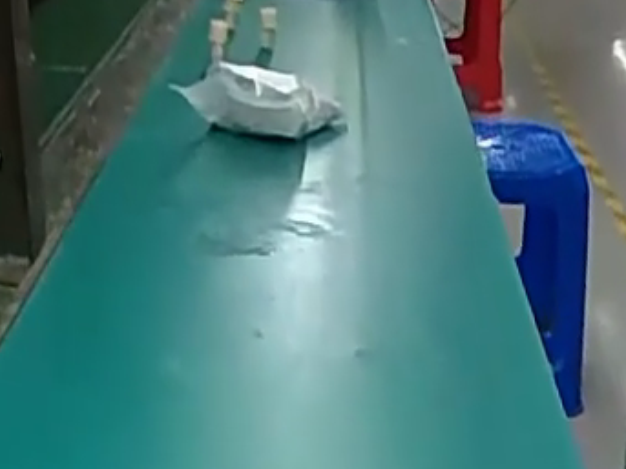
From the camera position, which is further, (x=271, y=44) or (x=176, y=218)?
(x=271, y=44)

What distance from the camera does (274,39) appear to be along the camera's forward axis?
112.1cm

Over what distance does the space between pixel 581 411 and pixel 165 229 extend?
1.255 metres

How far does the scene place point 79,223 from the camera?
2.195 ft

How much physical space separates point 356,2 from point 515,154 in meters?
0.479

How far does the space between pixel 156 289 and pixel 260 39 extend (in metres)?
0.533

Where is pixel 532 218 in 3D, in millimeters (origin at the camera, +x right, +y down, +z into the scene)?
(350, -26, 1728)

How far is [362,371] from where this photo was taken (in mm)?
613

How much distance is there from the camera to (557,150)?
5.771 ft

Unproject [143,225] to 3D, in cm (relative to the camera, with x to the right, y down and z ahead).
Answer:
(-11.0, -0.6, 69.5)

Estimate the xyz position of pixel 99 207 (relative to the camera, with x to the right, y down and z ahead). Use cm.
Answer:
(-13.9, -1.8, 69.9)

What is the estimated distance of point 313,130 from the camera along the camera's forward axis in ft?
2.969

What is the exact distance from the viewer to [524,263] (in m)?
1.745

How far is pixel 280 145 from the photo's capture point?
899mm

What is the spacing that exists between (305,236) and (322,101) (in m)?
0.218

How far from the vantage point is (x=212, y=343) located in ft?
2.005

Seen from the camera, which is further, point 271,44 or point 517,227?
point 517,227

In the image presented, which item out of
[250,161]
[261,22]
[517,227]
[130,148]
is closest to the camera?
[130,148]

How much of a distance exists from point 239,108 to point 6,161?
0.275 metres

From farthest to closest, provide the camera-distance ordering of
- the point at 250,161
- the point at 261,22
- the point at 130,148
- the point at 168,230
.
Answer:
1. the point at 261,22
2. the point at 250,161
3. the point at 130,148
4. the point at 168,230

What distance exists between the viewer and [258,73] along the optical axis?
885 millimetres

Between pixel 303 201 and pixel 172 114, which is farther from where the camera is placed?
pixel 172 114

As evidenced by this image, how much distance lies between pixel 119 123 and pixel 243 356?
0.346 metres
